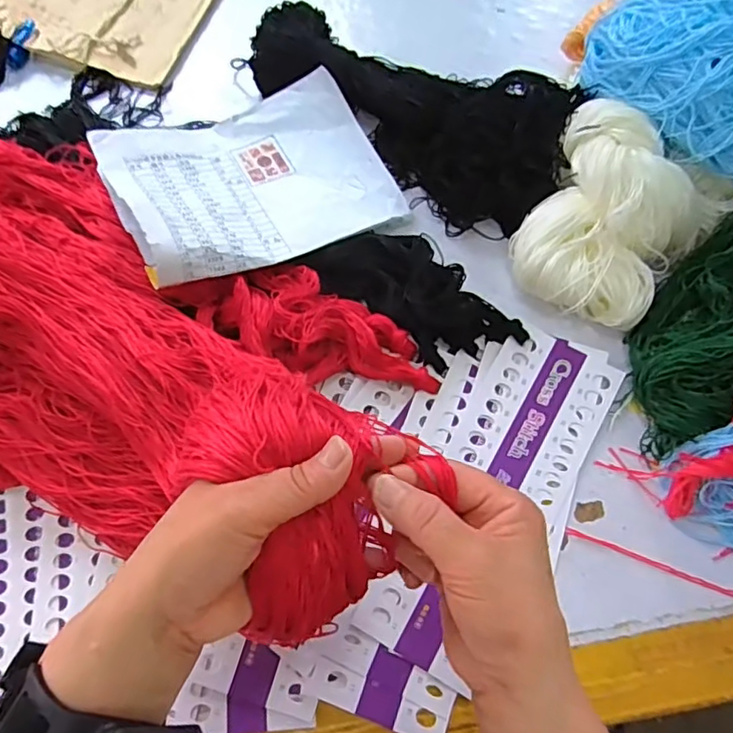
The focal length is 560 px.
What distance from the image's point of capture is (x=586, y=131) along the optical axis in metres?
0.417

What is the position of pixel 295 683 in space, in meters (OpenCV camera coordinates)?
(-0.044, 0.195, 0.336)

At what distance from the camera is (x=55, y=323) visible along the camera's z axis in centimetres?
37.0

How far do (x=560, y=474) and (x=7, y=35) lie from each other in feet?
2.013

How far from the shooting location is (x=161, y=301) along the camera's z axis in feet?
1.310

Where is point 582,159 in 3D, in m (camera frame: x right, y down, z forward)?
(0.152, -0.145, 0.412)

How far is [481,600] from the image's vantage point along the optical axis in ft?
0.722

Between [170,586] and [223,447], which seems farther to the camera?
[223,447]

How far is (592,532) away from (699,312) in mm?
175

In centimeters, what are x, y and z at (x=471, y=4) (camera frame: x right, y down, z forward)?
(9.9, -34.4, 56.2)

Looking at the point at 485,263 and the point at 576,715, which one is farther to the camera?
the point at 485,263

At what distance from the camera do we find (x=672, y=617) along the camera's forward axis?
1.156 ft

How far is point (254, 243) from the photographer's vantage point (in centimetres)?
41.5

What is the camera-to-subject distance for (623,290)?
407 mm

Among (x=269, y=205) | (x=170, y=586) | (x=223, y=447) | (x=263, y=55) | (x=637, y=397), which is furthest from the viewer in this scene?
(x=263, y=55)

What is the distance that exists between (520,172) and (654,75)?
10.0 cm

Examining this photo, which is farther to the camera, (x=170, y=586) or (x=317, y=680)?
(x=317, y=680)

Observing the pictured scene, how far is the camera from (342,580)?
251mm

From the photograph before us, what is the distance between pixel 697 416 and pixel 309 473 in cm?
28.4

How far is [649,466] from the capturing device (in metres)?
0.389

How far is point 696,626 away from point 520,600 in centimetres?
20.6

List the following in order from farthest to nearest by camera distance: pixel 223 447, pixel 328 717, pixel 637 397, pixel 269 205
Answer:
pixel 269 205 → pixel 637 397 → pixel 328 717 → pixel 223 447

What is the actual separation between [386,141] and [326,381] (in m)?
0.218
